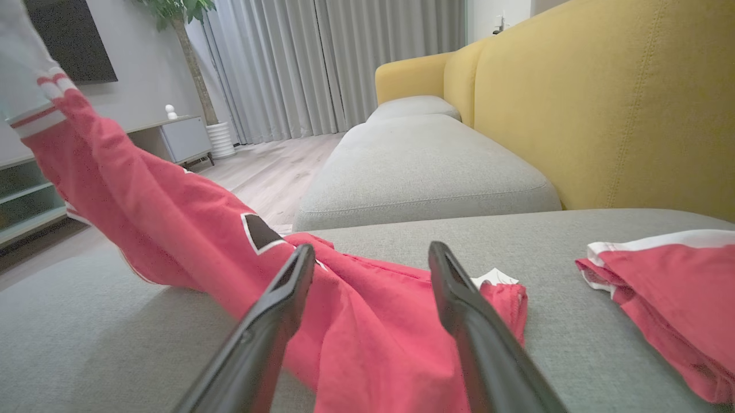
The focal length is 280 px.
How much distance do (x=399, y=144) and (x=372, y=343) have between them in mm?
741

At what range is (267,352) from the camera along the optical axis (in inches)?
2.66

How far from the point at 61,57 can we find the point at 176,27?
1263mm

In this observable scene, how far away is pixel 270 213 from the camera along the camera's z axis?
4.889ft

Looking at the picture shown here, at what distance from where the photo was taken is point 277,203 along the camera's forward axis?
63.21 inches

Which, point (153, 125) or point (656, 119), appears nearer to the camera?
point (656, 119)

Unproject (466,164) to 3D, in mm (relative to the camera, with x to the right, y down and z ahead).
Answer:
(218, -144, 622)

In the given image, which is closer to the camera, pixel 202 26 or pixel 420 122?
pixel 420 122

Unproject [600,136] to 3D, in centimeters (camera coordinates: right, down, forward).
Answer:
(38.9, -15.5, 46.1)

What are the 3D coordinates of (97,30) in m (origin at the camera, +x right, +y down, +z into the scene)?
(-2.020, -1.494, 1.984)

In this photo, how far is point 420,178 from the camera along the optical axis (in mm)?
597

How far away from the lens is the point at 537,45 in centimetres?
67.4

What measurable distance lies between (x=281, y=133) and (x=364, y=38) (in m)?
1.501

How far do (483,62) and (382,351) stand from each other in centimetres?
137.7

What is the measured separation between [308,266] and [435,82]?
2716 mm

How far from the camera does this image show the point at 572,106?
528 mm

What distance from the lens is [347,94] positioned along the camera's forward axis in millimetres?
3363

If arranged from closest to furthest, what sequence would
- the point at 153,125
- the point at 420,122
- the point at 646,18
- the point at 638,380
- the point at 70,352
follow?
the point at 638,380 < the point at 70,352 < the point at 646,18 < the point at 420,122 < the point at 153,125

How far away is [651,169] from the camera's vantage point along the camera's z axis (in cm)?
42.3

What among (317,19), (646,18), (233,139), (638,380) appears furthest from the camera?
(233,139)

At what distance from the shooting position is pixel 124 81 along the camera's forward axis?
229.1 centimetres

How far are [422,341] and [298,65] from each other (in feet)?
12.367

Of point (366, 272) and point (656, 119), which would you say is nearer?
point (366, 272)
